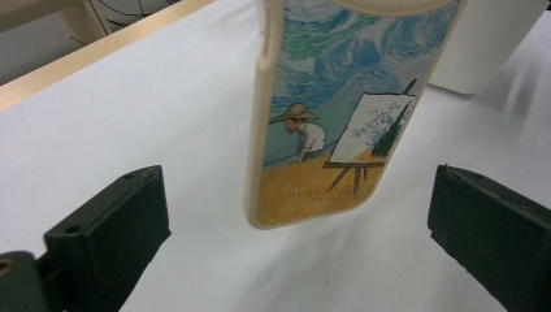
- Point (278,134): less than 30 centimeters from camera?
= Yes
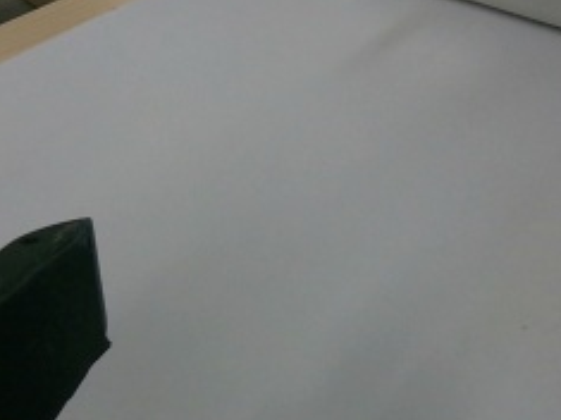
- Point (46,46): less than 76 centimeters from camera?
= Yes
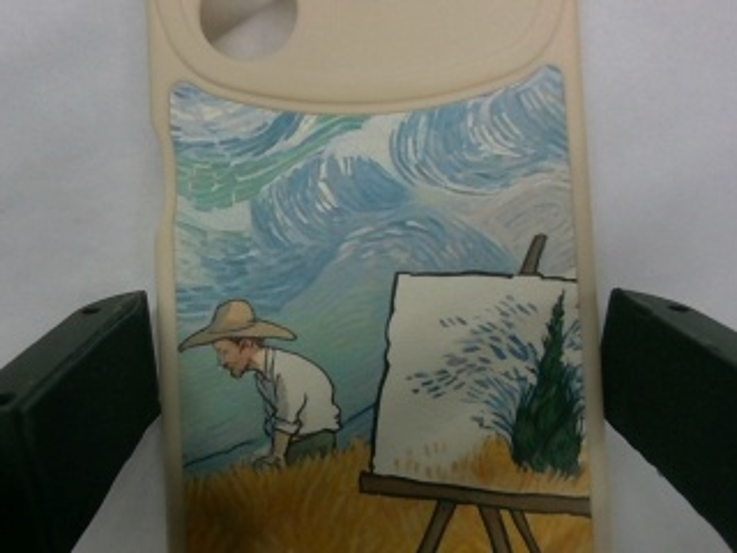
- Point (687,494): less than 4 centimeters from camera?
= No
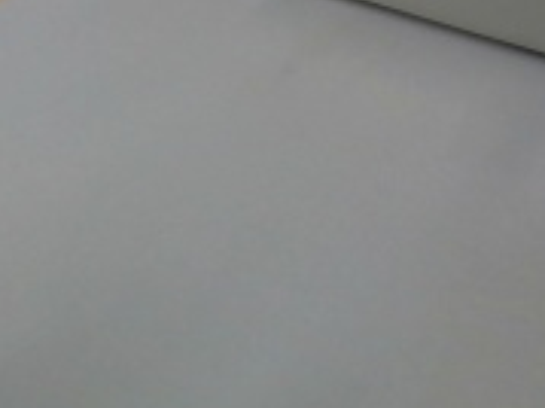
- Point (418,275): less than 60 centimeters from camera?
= Yes
